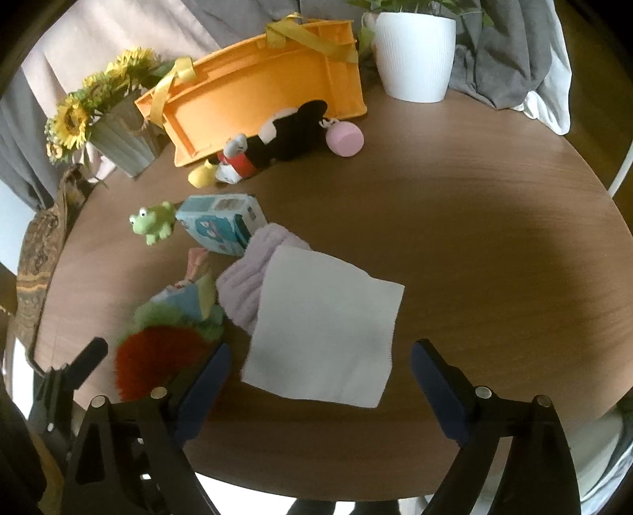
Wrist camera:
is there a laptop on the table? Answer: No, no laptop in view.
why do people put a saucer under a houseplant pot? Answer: It catches the water that drains out so the surface underneath stays dry.
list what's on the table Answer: Orange basket, plush toy, pink egg-shaped item, frog toy, small box, purple cloth, white cloth, fuzzy red and green item, sunflowers, potted plant
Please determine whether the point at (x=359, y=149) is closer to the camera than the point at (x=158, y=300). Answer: no
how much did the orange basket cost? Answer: Can't tell, the photo doesn't show what the basket cost.
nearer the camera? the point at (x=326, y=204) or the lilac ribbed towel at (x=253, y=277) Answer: the lilac ribbed towel at (x=253, y=277)
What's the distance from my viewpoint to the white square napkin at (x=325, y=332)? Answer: ~0.113 metres
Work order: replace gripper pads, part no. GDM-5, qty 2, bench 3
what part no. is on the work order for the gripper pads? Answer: GDM-5
